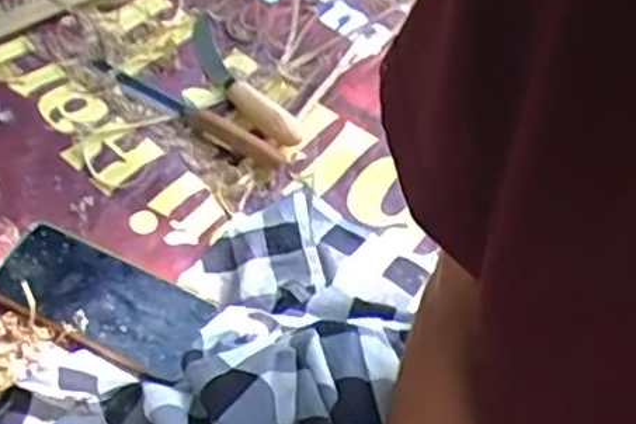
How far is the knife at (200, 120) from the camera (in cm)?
76.6
